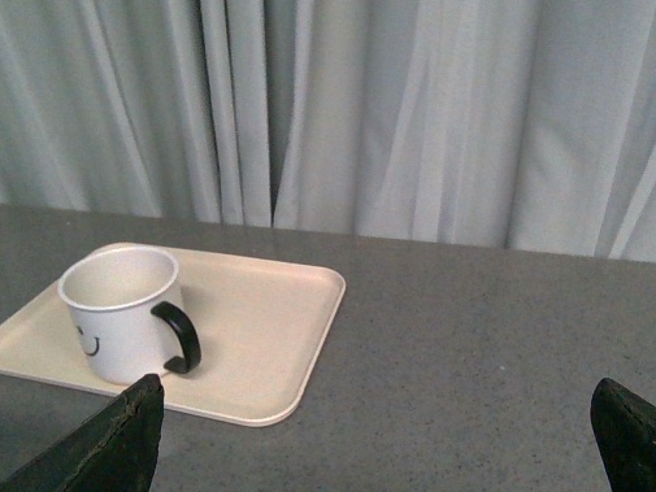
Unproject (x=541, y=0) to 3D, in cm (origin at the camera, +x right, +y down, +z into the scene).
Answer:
(20.4, -23.5, 50.2)

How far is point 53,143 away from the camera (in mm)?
710

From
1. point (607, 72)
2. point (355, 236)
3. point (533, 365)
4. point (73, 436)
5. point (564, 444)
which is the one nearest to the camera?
point (73, 436)

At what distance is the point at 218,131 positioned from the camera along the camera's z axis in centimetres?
64.2

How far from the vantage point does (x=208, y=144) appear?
2.178 feet

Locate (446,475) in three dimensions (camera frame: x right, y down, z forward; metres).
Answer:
(0.083, 0.162, 0.353)

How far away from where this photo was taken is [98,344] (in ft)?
1.355

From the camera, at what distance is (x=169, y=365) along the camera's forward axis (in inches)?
17.08

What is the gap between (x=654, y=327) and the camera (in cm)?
49.6

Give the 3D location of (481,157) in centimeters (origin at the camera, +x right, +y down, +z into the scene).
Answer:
(17.7, -10.2, 60.1)

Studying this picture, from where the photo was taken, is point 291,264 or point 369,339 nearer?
point 369,339

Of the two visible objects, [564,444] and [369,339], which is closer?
[564,444]

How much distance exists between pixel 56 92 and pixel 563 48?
24.02 inches

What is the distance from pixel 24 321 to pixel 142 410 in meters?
0.513

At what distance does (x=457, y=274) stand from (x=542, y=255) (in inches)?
4.75

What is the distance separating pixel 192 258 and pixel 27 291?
0.596 ft

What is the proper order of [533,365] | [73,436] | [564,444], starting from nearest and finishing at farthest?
1. [73,436]
2. [564,444]
3. [533,365]

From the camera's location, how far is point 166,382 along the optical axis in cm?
43.8

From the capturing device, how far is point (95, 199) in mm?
771

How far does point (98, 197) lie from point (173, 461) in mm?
513

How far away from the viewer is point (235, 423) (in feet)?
1.302

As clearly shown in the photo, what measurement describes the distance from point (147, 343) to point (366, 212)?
1.071 feet
